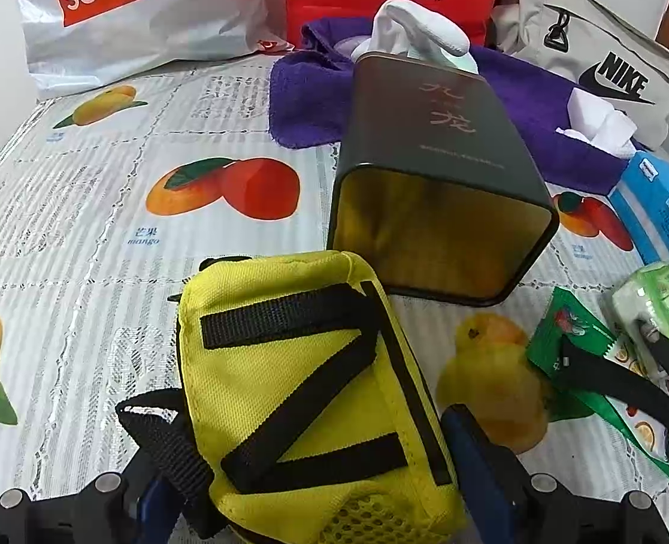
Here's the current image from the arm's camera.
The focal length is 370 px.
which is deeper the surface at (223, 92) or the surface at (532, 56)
The surface at (532, 56) lies farther out.
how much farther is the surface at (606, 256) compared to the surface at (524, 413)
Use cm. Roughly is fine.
Roughly 7 cm.
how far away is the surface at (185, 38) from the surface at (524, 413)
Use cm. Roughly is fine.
Just about 37 cm.
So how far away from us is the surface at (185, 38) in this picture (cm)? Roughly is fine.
Somewhere near 26 cm.
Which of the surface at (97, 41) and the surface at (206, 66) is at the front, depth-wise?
Closer: the surface at (97, 41)
